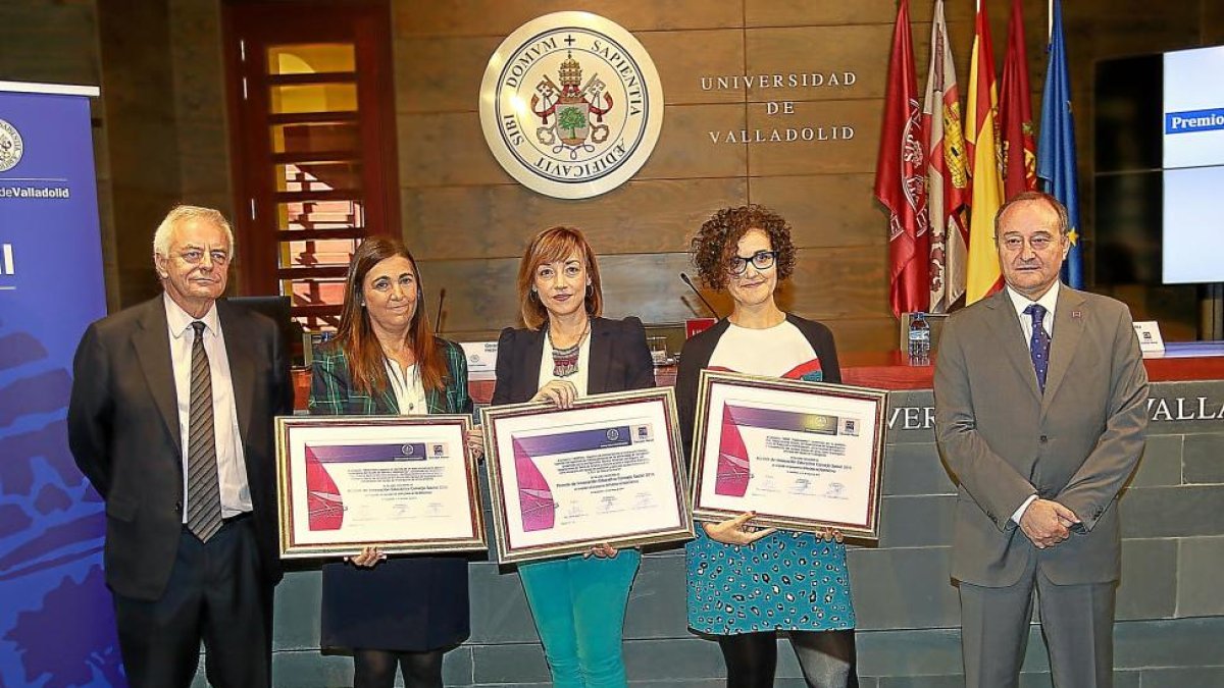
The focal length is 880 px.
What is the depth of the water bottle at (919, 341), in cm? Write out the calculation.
Opposite edges: (919, 312), (919, 365)
Actual size ≈ 17.5 cm
Apparent size = 365 - 312 = 53 px
Distance from the camera = focal length · actual size / apparent size = 880 · 17.5 / 53 = 290.6 cm
